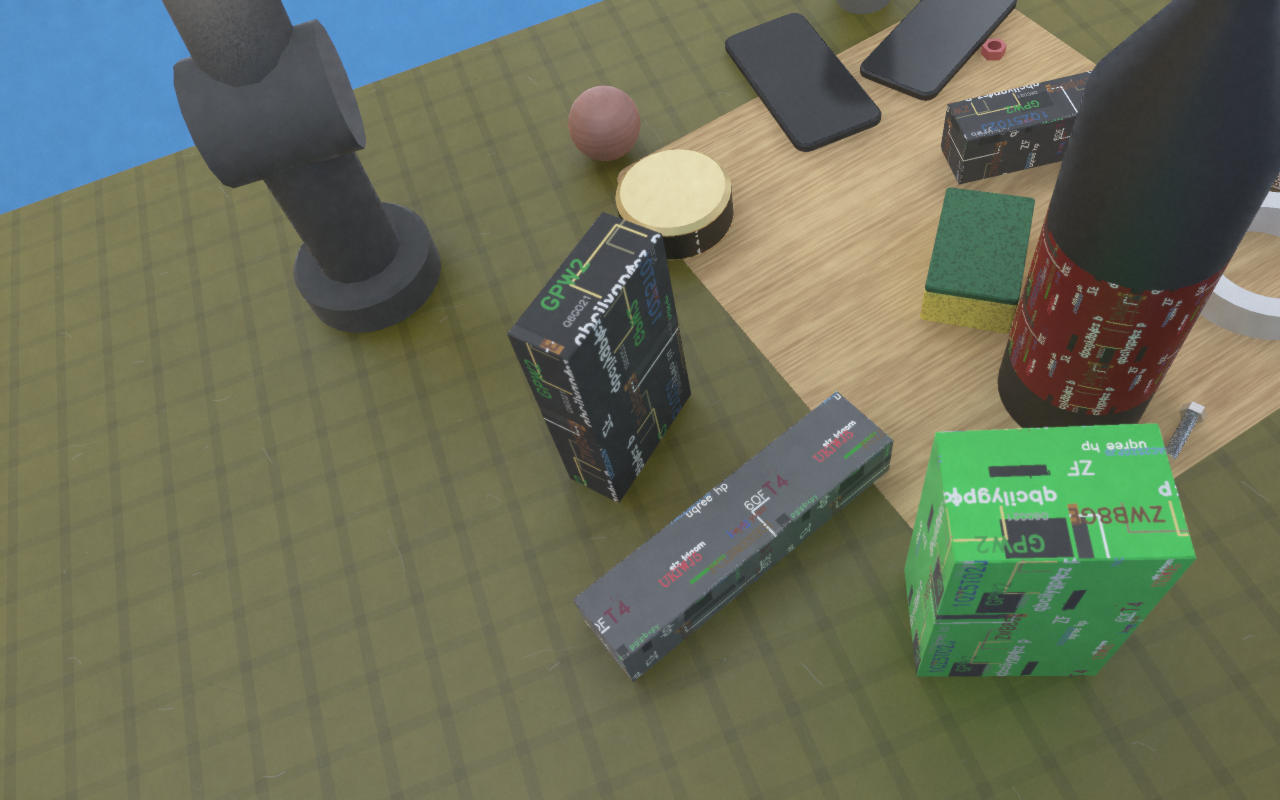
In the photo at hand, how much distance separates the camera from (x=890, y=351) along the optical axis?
651 millimetres

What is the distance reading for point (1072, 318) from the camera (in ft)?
1.66

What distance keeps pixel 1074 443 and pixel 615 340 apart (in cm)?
23.0

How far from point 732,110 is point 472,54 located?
9.98 inches

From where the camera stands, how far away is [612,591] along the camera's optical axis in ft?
1.80

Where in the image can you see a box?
(606, 354)

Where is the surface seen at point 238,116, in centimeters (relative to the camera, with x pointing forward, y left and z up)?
(56.9, 23.4, 16.5)

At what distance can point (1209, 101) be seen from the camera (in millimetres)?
388

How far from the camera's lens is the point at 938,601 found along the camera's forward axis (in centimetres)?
44.8

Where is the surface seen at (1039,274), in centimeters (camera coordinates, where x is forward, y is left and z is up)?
(51.7, -21.2, 6.6)

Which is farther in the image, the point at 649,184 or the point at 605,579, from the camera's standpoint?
the point at 649,184

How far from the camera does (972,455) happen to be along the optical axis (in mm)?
426

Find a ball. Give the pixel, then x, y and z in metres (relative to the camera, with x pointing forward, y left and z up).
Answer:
(604, 123), at (0.738, 0.027, 0.209)

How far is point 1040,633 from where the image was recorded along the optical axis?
47.1 centimetres

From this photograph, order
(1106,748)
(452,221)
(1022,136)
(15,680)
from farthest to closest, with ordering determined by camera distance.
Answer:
(452,221) → (1022,136) → (15,680) → (1106,748)

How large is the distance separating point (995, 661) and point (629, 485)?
9.35 inches

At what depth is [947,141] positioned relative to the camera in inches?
28.39

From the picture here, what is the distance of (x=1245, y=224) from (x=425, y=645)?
48.4 centimetres

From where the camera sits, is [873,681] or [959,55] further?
[959,55]
